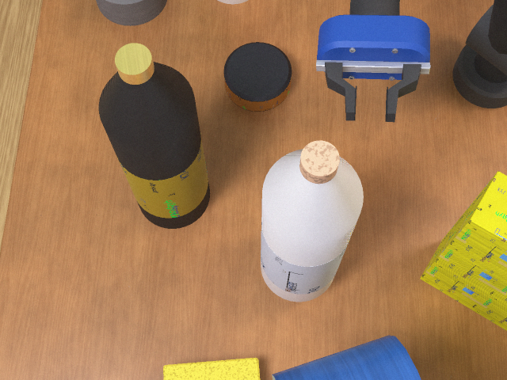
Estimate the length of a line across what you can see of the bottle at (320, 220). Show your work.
True size ≈ 8.5 cm
Opposite edges: (261, 219), (355, 222)
Size in pixels = sqrt((355 - 261)^2 + (222 - 219)^2) = 94 px
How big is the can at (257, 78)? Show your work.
True size ≈ 8.8 cm
Opposite edges: (257, 42), (257, 111)
Size in pixels = 111 - 42 = 69 px
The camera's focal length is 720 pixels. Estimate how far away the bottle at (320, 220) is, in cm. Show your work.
Depth = focal length * true size / size in pixels = 720 * 8.5 / 94 = 65.1 cm
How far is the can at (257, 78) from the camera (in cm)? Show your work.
Depth = focal length * true size / size in pixels = 720 * 8.8 / 69 = 91.8 cm
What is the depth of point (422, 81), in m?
0.933
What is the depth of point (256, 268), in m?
0.845
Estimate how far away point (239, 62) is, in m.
0.904
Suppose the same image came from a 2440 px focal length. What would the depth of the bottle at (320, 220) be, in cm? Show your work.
Depth = focal length * true size / size in pixels = 2440 * 8.5 / 94 = 220.6 cm
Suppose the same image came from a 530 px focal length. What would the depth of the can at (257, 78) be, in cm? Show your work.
Depth = focal length * true size / size in pixels = 530 * 8.8 / 69 = 67.6 cm
